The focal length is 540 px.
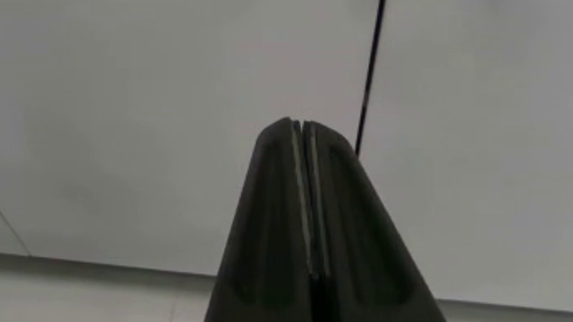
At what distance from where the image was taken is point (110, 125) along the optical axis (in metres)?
0.451

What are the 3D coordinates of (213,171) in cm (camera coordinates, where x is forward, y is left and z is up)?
(49.0, 6.7, -1.0)

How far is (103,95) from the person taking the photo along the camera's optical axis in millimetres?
423

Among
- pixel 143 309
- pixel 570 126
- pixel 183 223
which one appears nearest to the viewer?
pixel 570 126

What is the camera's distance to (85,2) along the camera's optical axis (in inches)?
14.00

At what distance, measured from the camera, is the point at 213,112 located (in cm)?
43.1

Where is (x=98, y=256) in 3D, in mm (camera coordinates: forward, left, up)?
(628, 221, -113)

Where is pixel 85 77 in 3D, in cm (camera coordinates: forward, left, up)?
(41.0, 15.5, 6.5)

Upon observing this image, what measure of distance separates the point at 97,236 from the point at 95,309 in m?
0.149

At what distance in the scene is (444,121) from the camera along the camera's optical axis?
0.424 metres

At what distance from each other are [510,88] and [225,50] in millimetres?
207

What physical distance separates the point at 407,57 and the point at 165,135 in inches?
8.21

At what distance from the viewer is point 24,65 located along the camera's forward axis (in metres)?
0.403

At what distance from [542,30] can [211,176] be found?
29.1 centimetres

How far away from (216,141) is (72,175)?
15.7 centimetres

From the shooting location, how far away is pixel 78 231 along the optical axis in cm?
59.0

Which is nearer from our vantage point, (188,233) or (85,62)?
(85,62)

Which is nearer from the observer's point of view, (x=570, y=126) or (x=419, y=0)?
(x=419, y=0)

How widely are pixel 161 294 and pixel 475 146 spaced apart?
0.450 metres

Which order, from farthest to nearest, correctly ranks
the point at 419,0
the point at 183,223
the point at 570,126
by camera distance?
the point at 183,223 > the point at 570,126 > the point at 419,0

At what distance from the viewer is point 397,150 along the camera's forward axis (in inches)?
17.85

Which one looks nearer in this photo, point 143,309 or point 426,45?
point 426,45

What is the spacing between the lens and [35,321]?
2.221ft
